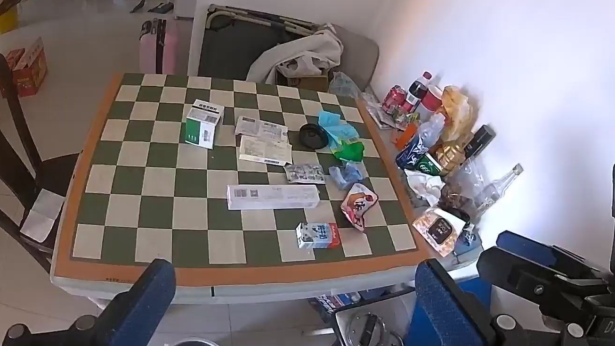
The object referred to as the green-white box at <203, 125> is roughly 114 millimeters long.
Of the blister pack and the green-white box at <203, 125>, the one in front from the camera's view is the green-white box.
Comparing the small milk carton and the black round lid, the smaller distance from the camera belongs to the small milk carton.
